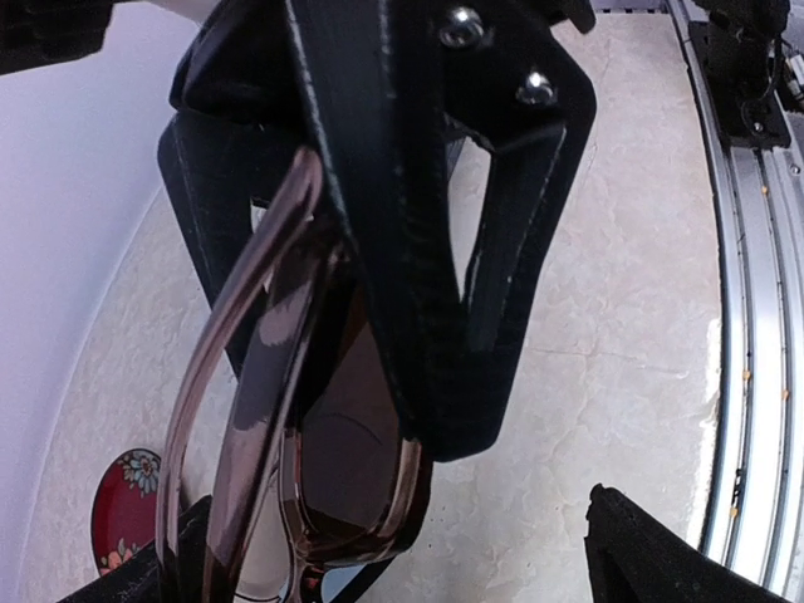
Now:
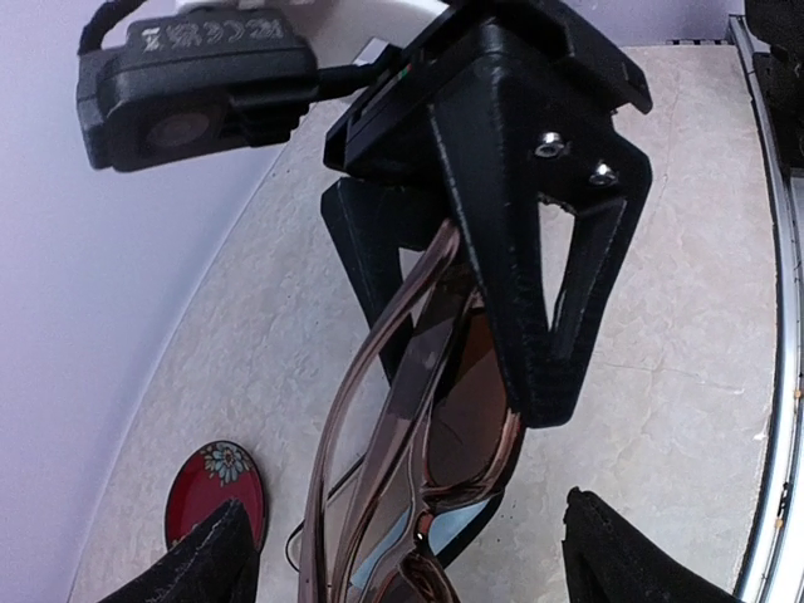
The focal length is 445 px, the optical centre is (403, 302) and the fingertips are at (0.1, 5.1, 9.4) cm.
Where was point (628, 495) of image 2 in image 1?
[567, 492]
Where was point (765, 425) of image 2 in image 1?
[713, 409]
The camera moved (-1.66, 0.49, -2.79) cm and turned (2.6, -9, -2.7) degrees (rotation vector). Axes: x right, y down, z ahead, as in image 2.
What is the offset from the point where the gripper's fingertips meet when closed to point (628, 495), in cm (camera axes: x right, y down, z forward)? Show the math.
Match in image 1: (567, 492)
Lens distortion: too large to triangulate
Depth by eye ≈ 24.0 cm
Right of the camera ≈ 14.4 cm
Down from the camera ≈ 12.3 cm
From the fingertips = (right, down, depth) − fingertips = (14.4, 12.3, 24.0) − (0.1, 5.1, 9.4) = (14.3, 7.2, 14.6) cm
Is that point where the fingertips would close? no
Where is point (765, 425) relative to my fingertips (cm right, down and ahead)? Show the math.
Match in image 1: (713, 409)
Lens distortion: too large to triangulate
Depth by eye ≈ 21.2 cm
Right of the camera ≈ 23.4 cm
Down from the camera ≈ 7.9 cm
From the fingertips = (right, down, depth) − fingertips = (23.4, 7.9, 21.2) − (0.1, 5.1, 9.4) = (23.3, 2.8, 11.8) cm
Is that point where the fingertips would close? no
